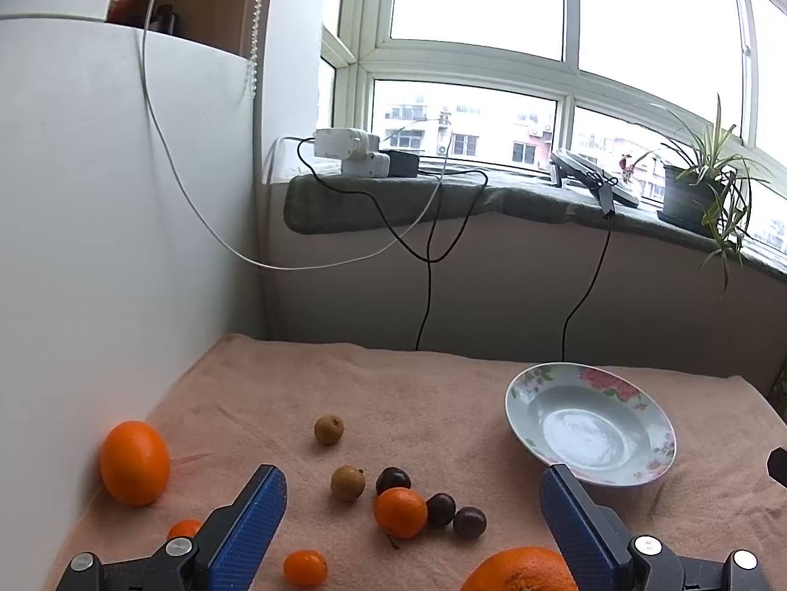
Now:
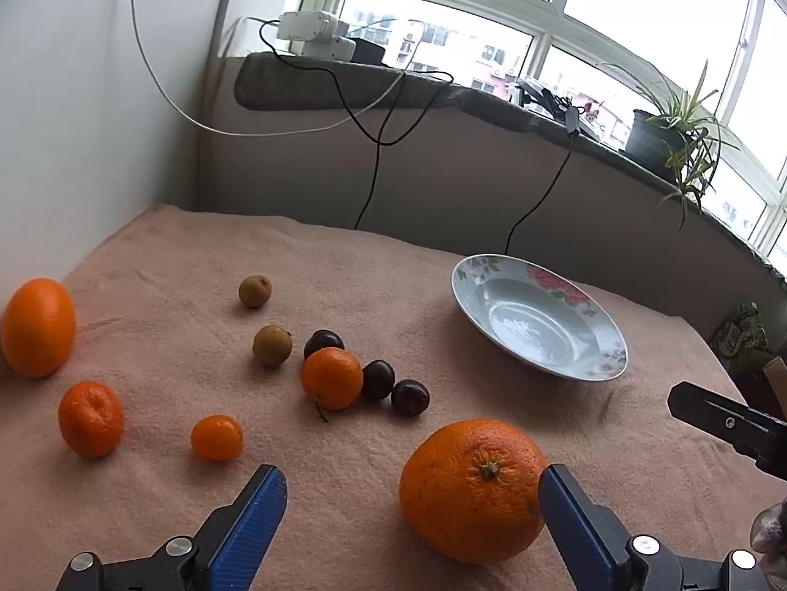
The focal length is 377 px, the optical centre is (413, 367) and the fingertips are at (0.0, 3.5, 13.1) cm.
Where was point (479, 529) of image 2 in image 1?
out of view
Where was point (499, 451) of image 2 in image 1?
[534, 578]
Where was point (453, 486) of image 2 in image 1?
out of view
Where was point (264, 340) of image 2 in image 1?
[340, 482]
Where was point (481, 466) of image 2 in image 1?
out of view
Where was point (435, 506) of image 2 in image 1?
out of view
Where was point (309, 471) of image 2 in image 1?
out of view
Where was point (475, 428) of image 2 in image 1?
[517, 559]
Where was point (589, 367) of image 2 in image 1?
[638, 467]
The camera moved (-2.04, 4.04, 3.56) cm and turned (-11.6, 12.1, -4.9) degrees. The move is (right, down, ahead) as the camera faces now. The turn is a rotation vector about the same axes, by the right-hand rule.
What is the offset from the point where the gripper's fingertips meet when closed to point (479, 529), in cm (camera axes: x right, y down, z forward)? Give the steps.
In image 1: out of view, so can't triangulate
Estimated depth ≈ 14.3 cm
Right of the camera ≈ 2.7 cm
Down from the camera ≈ 6.7 cm
Offset = (right, down, depth) - fingertips = (2.7, 6.7, 14.3) - (0.0, 3.5, 13.1) = (2.7, 3.2, 1.2) cm
Would closing now pinch that exact spot? no
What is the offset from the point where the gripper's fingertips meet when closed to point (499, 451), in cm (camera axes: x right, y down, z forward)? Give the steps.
In image 1: (534, 578)
Lens distortion: too large to triangulate
Estimated depth ≈ 15.9 cm
Right of the camera ≈ 3.8 cm
Down from the camera ≈ 3.7 cm
Offset = (right, down, depth) - fingertips = (3.8, 3.7, 15.9) - (0.0, 3.5, 13.1) = (3.8, 0.2, 2.8) cm
Would closing now pinch that exact spot? no
